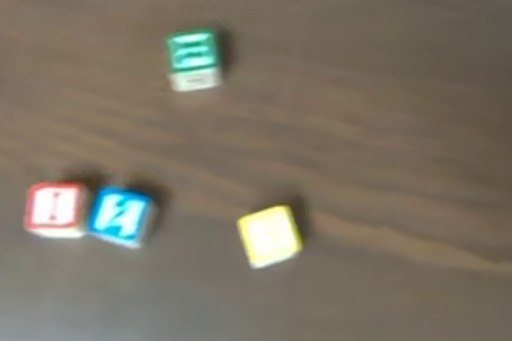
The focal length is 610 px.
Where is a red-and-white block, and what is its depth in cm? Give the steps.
Pixel: (56, 204)
Opposite edges: (26, 210), (82, 210)
Size in the image = 82 - 26 = 56 px
Physical size ≈ 3.7 cm
Depth = focal length * physical size / size in the image = 610 * 3.7 / 56 = 40.3 cm
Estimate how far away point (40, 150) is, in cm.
42.8
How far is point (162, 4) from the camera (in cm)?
45.2
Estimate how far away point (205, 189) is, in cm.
41.8
